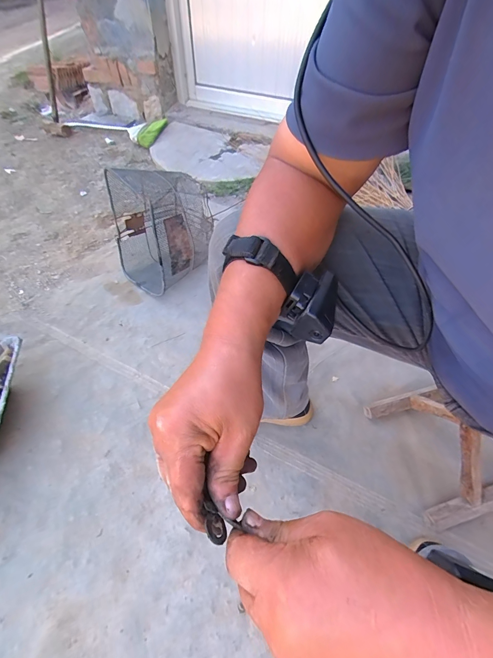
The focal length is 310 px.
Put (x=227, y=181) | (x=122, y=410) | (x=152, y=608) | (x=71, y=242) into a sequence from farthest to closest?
(x=227, y=181) → (x=71, y=242) → (x=122, y=410) → (x=152, y=608)

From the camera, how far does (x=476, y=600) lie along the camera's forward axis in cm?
14.2

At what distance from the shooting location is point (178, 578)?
0.525 m

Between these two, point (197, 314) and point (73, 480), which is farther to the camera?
point (197, 314)

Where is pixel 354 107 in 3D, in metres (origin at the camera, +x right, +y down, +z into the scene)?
(0.072, -0.148, 0.216)

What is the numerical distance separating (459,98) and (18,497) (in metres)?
0.840

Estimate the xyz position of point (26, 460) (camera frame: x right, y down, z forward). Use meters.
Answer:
(-0.469, 0.280, 0.639)

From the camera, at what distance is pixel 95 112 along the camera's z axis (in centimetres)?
173.4

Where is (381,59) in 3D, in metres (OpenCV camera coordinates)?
(0.079, -0.159, 0.192)

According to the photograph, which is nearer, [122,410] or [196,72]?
[122,410]

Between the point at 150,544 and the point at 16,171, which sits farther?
the point at 16,171

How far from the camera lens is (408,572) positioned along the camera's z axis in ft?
0.494

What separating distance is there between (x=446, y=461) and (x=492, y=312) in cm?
63.8

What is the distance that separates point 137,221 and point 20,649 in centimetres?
98.0

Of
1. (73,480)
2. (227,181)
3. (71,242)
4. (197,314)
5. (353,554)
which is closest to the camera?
(353,554)

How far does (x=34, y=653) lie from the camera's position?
45.1 centimetres

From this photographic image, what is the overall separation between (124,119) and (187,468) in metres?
1.975

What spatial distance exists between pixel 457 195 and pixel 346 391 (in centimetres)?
63.5

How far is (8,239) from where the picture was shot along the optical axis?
1.138m

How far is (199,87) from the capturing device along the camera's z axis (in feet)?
5.055

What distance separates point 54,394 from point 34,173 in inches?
50.65

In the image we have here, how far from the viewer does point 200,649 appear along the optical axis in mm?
467

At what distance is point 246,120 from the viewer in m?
1.554
